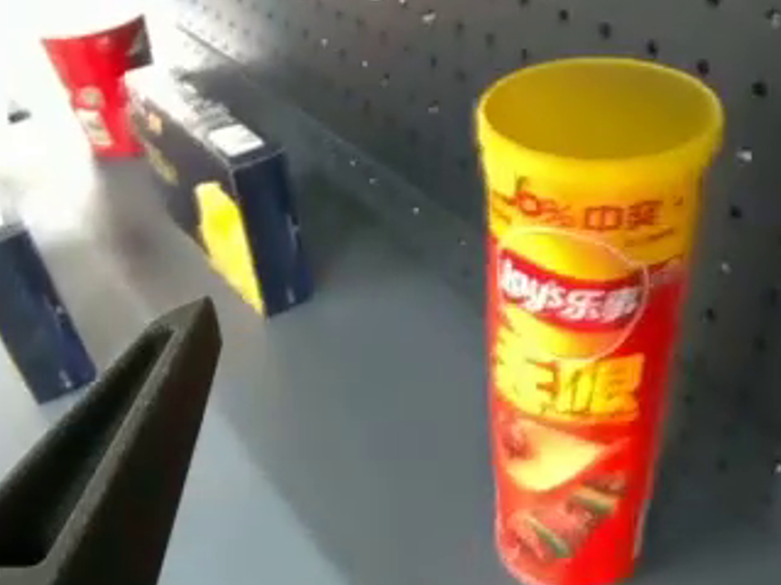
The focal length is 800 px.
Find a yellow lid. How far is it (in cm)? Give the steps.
Pixel: (603, 113)
Edge pixels: (478, 121), (723, 121)
Size in the image = 723 - 478 = 245 px
True size ≈ 6.8 cm
Distance from the camera = focal length × true size / size in the image = 800 × 6.8 / 245 = 22.2 cm
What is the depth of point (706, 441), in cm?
37.4
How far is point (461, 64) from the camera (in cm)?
41.7
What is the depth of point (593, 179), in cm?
21.4
